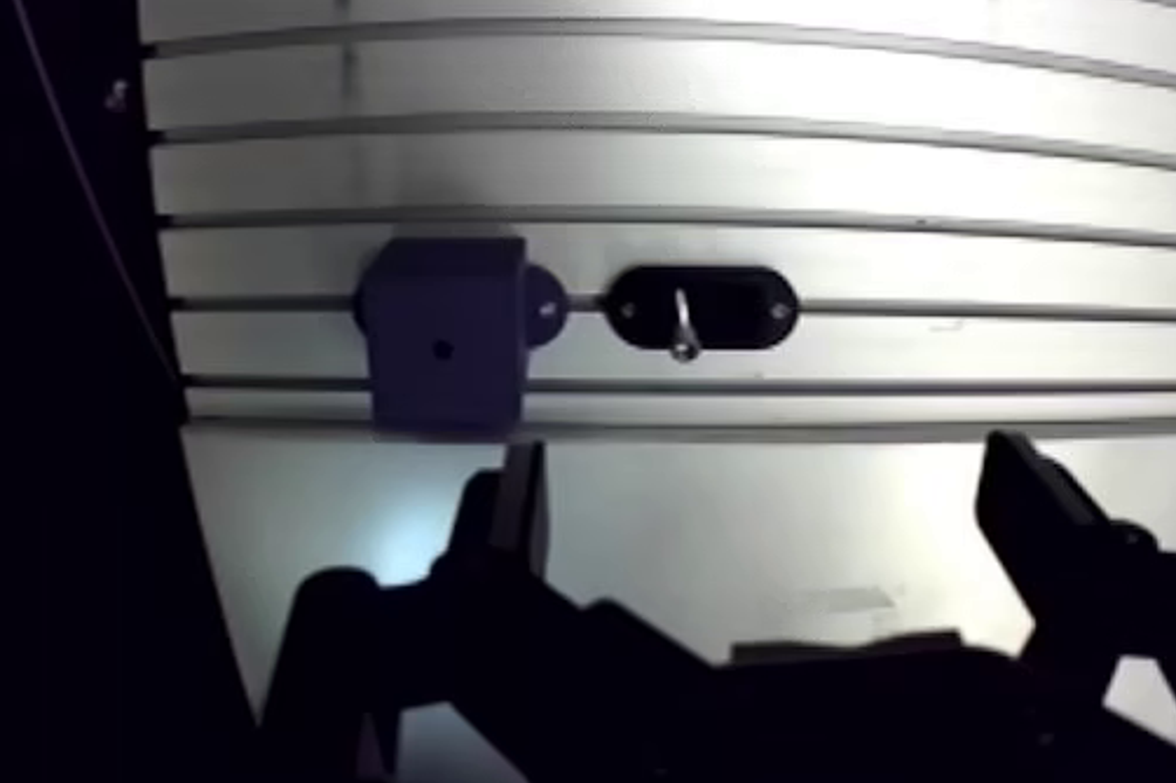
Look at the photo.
(1) Which way, right or left in the camera's view, would the bolt at <687, 329> move if kicked on the side turned away from the blue block at <446, 364>?
Solution: left
(2) If a robot asked for the item further right, in the camera's view, chose wrongly, which did it take, the bolt at <687, 329> or the blue block at <446, 364>?
Solution: the blue block
